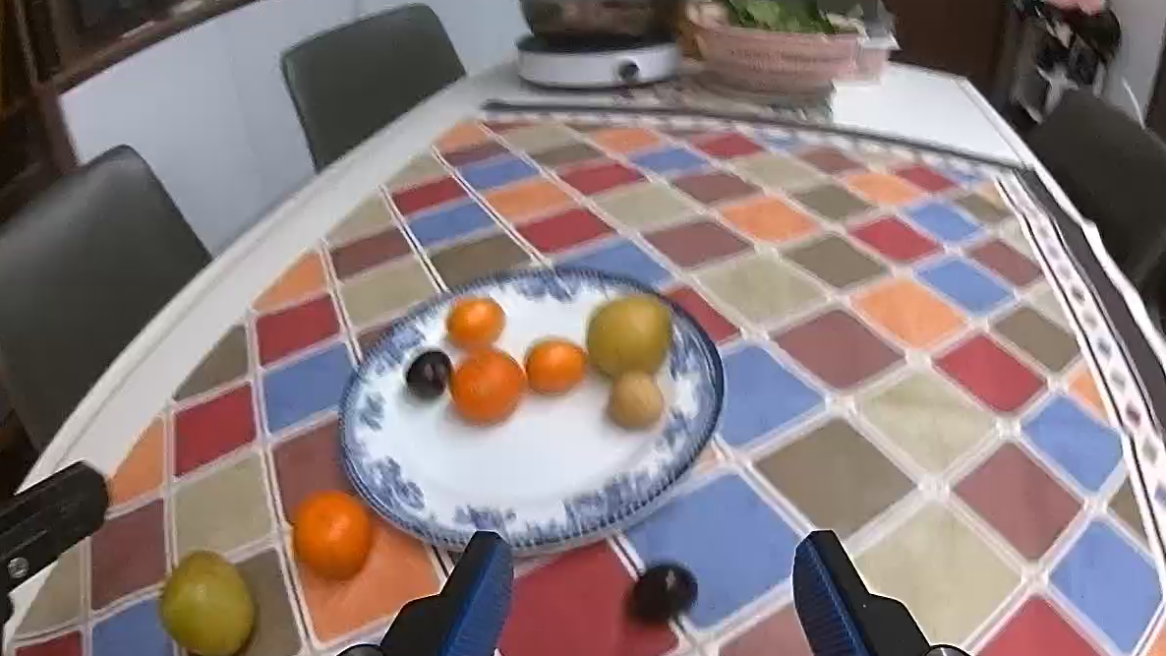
If the image were flipped vertically, which would be further left, the yellow-green pear or the dark plum?
the yellow-green pear
Which side should I shove the yellow-green pear from, right or left, so it slides out of the frame across the closer side edge?
right
